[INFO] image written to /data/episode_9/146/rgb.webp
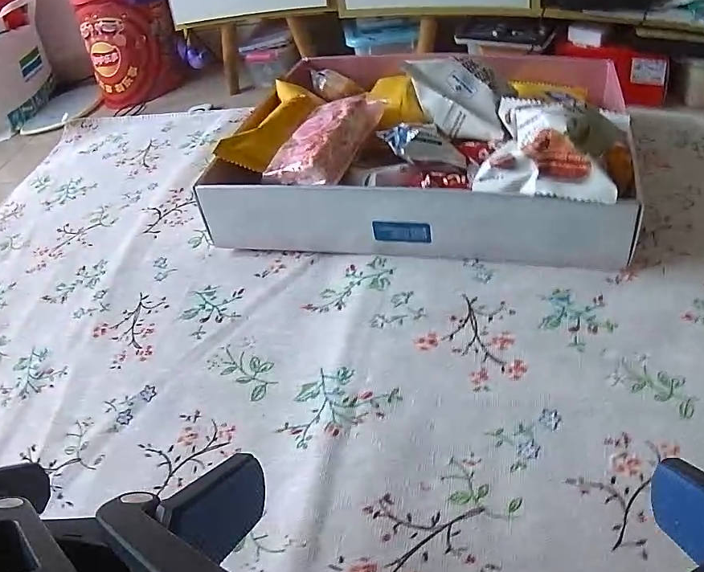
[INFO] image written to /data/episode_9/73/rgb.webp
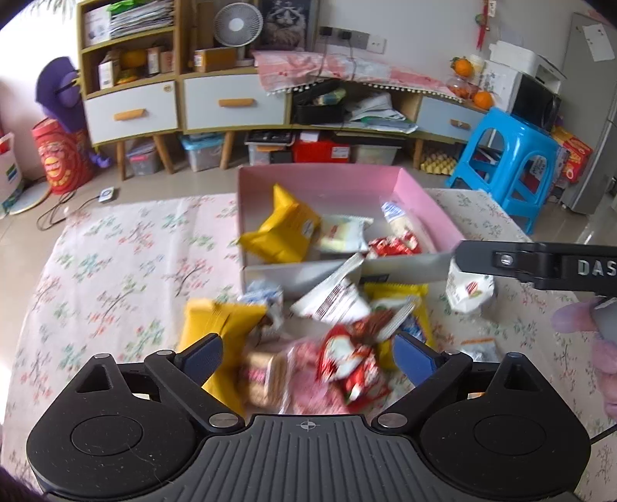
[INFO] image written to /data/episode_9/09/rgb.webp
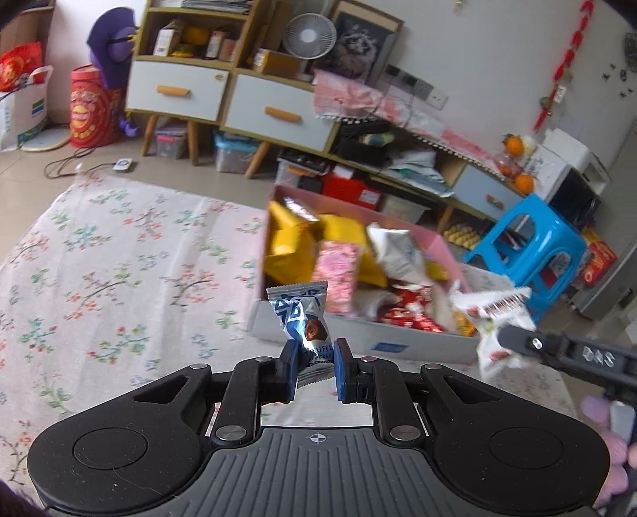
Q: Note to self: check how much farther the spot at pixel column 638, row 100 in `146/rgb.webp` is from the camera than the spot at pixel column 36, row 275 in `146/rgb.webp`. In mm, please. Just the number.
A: 652
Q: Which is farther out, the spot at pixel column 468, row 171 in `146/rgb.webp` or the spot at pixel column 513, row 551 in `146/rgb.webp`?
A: spot at pixel column 468, row 171 in `146/rgb.webp`
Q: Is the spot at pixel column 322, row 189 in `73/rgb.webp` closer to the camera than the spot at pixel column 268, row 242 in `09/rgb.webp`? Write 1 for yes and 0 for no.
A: 0
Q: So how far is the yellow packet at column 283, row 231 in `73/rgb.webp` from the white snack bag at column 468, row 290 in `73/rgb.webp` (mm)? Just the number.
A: 200
